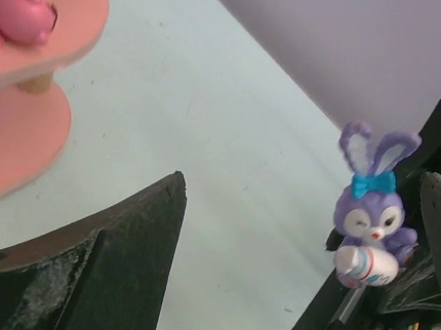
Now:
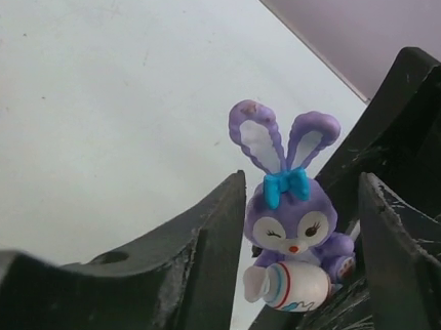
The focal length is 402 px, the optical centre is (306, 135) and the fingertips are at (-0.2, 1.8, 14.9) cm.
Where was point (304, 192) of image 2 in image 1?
[391, 189]
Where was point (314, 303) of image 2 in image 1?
[389, 278]
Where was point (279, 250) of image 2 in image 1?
[362, 237]
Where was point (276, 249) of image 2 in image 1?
[360, 236]
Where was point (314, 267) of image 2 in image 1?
[386, 252]
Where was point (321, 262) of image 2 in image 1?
[389, 250]
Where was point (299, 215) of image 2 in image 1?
[382, 208]
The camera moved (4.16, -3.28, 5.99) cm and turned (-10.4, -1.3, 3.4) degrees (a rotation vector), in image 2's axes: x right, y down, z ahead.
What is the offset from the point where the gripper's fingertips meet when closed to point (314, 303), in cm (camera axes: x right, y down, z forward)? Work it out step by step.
In image 1: (389, 278)
Lens distortion: small
Without the rotation = (389, 278) rotated by (10.4, 1.3, -3.4) degrees = (401, 195)
Disparity in y = 195 - 303 = -108 px
Pixels from centre = 195 - 135 = 60 px
Depth = (focal length × move down - pixels from centre × move ahead) / disparity = (402 × (-3.28) - 60 × 5.99) / (-108) = (-1318.56 - 359.4) / (-108) = -1677.96 / (-108) = 15.5 cm
Right of the camera = (x - centre x) × depth / focal length = (314 - 306) × 15.5 / 402 = 0.3 cm
Down from the camera = (y - centre y) × depth / focal length = (303 - 135) × 15.5 / 402 = 6.5 cm
Offset = (right, down, depth) - fingertips = (0.3, 6.5, 15.5) - (-0.2, 1.8, 14.9) = (0.5, 4.7, 0.6) cm
Between the fingers? no
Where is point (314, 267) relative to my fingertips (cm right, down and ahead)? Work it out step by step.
In image 1: (386, 252)
Lens distortion: small
Without the rotation = (386, 252) rotated by (10.4, 1.3, -3.4) degrees = (397, 171)
Disparity in y = 171 - 267 = -96 px
Pixels from centre = 171 - 135 = 36 px
Depth = (focal length × move down - pixels from centre × move ahead) / disparity = (402 × (-3.28) - 36 × 5.99) / (-96) = (-1318.56 - 215.64) / (-96) = -1534.2 / (-96) = 16.0 cm
Right of the camera = (x - centre x) × depth / focal length = (314 - 306) × 16.0 / 402 = 0.3 cm
Down from the camera = (y - centre y) × depth / focal length = (267 - 135) × 16.0 / 402 = 5.3 cm
Offset = (right, down, depth) - fingertips = (0.3, 5.3, 16.0) - (-0.2, 1.8, 14.9) = (0.5, 3.5, 1.1) cm
Between the fingers? no
